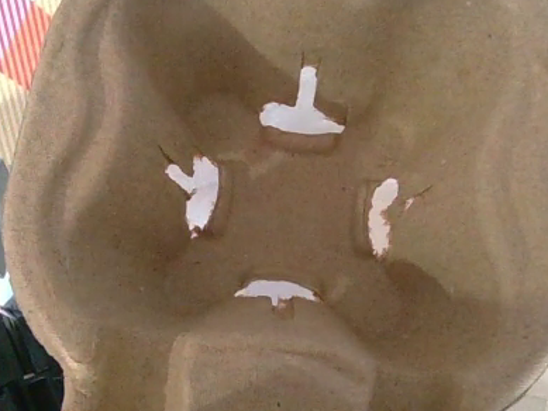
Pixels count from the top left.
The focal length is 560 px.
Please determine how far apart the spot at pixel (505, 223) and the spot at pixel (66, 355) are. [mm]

About 82 mm, straight-line.

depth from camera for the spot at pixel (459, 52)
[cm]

Around 12.1 cm.

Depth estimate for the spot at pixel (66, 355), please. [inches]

The spot at pixel (66, 355) sits about 3.6 in away.

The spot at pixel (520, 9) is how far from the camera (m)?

It's 0.111 m away.

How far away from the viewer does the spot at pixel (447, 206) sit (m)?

Approximately 0.120 m.

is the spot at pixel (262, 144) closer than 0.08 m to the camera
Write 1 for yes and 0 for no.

0

